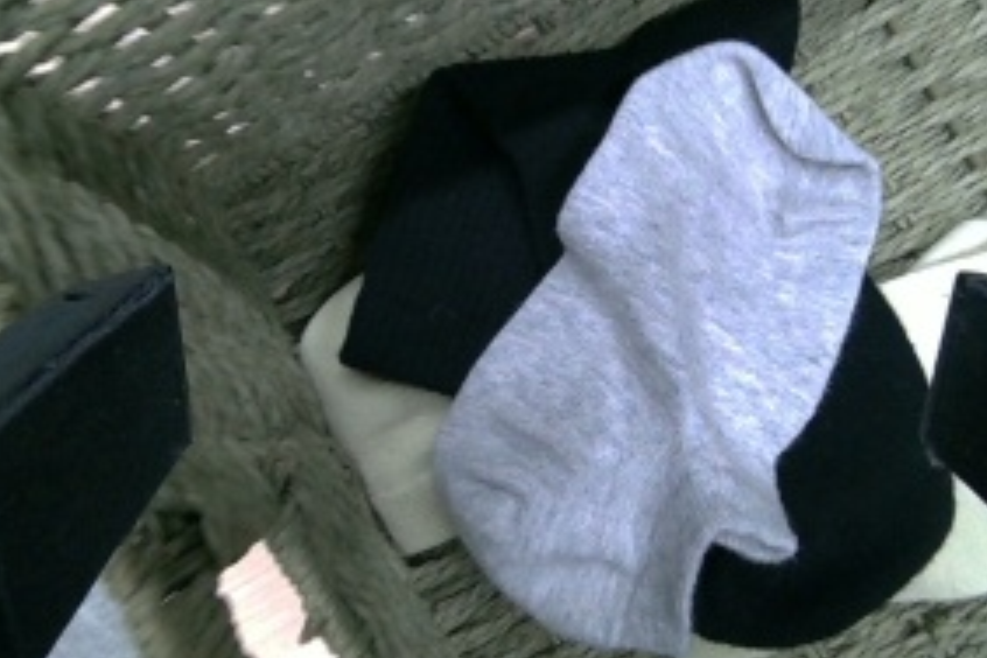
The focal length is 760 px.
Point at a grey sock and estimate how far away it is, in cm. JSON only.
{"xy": [642, 393], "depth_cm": 16.2}
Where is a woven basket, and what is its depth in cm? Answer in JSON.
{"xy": [131, 54], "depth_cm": 13.6}
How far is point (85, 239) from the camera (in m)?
0.124
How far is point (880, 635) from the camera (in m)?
0.196
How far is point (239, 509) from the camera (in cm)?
12.3
